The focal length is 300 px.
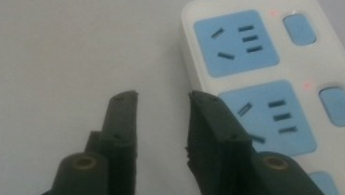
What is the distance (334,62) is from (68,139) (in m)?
0.14

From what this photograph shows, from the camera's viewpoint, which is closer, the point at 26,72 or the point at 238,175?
the point at 238,175

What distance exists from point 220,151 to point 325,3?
0.537 feet

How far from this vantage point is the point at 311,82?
0.14 metres

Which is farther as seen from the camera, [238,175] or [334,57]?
[334,57]

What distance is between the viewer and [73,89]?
17.1cm

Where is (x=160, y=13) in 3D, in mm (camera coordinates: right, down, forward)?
(-8, -55, 193)

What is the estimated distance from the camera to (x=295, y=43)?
0.491 ft

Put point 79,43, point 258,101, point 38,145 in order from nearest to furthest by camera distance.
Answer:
point 258,101 < point 38,145 < point 79,43

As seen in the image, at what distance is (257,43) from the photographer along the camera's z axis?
15.0 cm

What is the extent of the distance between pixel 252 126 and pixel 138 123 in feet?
0.20

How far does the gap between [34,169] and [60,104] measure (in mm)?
39

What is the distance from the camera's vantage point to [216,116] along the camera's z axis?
87 mm

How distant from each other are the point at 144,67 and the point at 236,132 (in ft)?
0.35

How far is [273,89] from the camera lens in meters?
0.14

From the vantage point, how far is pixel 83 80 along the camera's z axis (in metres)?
0.17

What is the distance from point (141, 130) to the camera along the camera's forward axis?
16.3 centimetres

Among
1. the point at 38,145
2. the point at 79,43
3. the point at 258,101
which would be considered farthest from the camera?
the point at 79,43

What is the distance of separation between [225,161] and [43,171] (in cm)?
11.6

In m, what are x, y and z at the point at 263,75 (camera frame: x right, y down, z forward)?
(0.042, -0.010, 0.143)

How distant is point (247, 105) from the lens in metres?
0.14

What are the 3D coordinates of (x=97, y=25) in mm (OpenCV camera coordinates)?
(-49, -47, 189)

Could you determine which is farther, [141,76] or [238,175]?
[141,76]
